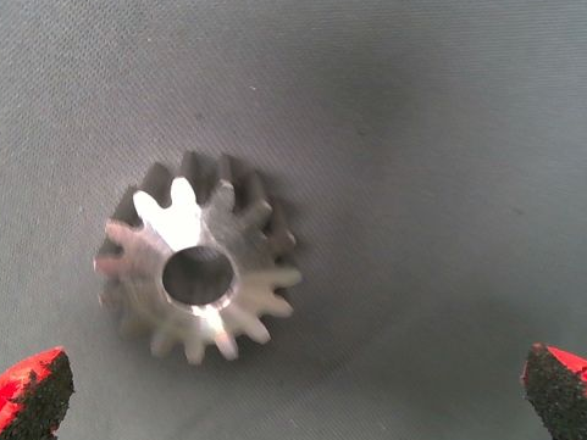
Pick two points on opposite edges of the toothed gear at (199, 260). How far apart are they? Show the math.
True size ≈ 4.5 cm
Edge pixels: (122, 315), (277, 207)
Apparent size = √((277 - 122)² + (315 - 207)²) = 189 px
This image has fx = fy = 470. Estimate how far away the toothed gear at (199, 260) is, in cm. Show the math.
Depth = focal length · true size / apparent size = 470 · 4.5 / 189 = 11.2 cm
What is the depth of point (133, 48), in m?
0.103
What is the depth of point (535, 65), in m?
0.111
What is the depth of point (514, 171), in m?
0.121
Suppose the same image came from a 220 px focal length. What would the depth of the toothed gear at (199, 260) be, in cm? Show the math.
Depth = focal length · true size / apparent size = 220 · 4.5 / 189 = 5.2 cm
